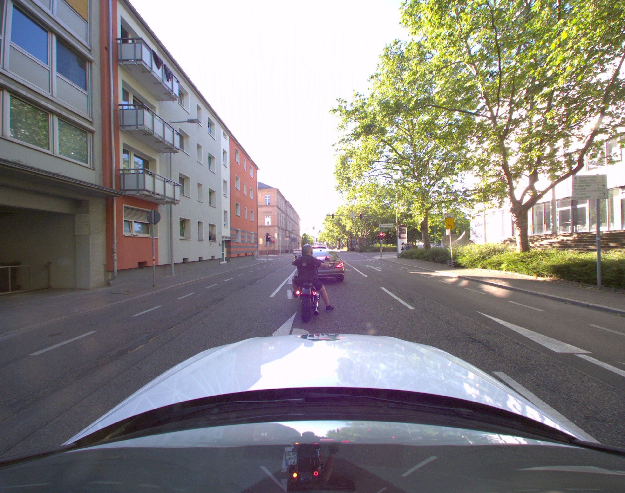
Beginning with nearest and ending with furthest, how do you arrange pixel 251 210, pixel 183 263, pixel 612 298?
pixel 612 298 → pixel 183 263 → pixel 251 210

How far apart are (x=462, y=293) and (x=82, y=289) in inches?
528

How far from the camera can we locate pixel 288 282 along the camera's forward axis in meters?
9.95

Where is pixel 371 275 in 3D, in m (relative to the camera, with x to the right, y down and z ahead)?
(2.85, 1.55, 12.27)

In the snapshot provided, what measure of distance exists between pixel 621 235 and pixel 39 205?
88.2 feet

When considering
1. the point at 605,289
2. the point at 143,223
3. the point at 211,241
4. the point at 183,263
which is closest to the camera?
the point at 605,289

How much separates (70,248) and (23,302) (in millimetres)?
2875

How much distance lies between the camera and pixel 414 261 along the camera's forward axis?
20.4 metres

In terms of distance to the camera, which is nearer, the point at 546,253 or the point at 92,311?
the point at 92,311

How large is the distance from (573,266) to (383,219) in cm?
4199

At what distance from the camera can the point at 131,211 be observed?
434 inches

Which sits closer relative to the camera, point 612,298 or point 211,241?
point 612,298

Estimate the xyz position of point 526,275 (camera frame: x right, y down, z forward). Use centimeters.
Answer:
(894, 128, 997)

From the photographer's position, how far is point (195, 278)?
12.3 meters

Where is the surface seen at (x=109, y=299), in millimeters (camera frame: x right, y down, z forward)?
(-6671, 1739, 7525)

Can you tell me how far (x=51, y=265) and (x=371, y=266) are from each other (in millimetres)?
16930

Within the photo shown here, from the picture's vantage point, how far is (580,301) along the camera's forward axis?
611 centimetres

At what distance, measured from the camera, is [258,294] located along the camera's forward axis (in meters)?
7.83

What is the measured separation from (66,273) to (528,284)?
17.4 metres

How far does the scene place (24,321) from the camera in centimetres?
536

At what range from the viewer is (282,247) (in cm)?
5569

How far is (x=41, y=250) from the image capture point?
9086 mm
